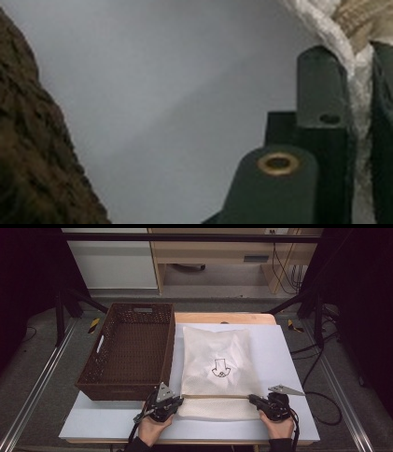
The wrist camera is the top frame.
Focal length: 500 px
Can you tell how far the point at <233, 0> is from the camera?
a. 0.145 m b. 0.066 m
a. 0.145 m
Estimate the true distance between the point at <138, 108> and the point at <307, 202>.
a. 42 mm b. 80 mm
b. 80 mm
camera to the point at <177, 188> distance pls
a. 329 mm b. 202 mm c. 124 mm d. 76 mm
c. 124 mm
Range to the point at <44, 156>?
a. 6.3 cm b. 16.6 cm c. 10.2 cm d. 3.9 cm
c. 10.2 cm
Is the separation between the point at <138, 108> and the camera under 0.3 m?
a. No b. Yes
b. Yes
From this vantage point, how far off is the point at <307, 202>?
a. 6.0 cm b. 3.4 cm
a. 6.0 cm
